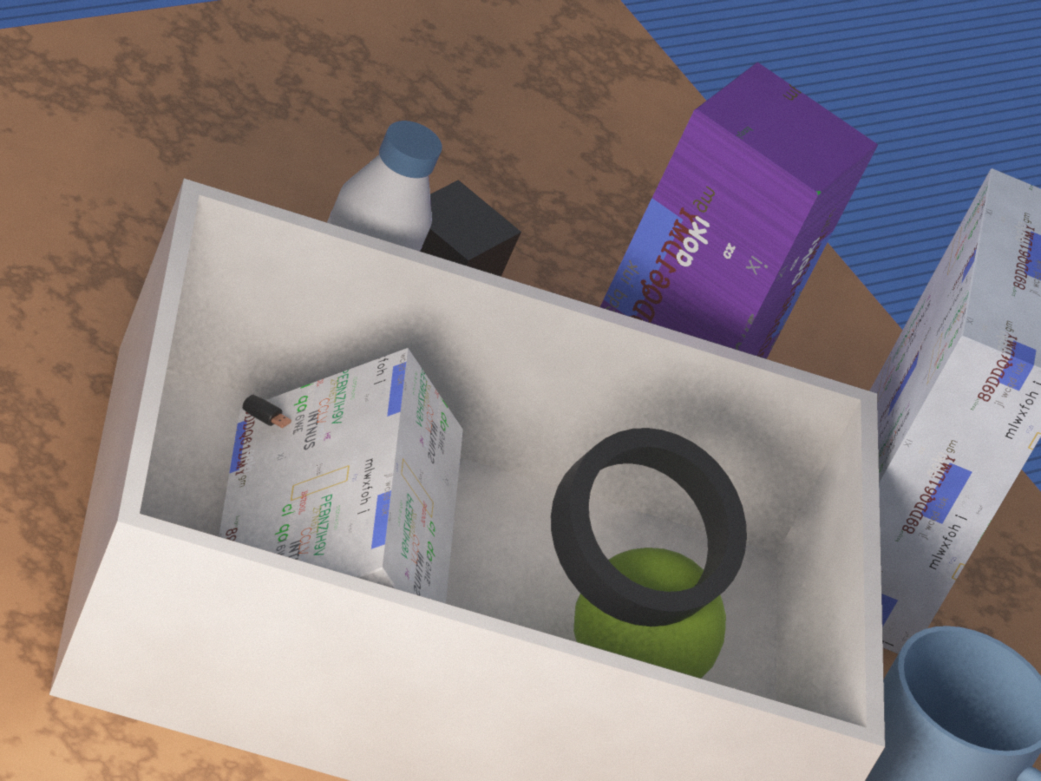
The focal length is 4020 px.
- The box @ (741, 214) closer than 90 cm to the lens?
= No
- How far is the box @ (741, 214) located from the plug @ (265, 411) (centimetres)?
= 28
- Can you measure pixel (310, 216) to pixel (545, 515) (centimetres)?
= 24
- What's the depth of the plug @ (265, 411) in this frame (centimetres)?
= 201
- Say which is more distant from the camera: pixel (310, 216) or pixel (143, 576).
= pixel (310, 216)
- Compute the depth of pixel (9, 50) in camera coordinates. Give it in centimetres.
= 226
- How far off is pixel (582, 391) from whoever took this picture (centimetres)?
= 210
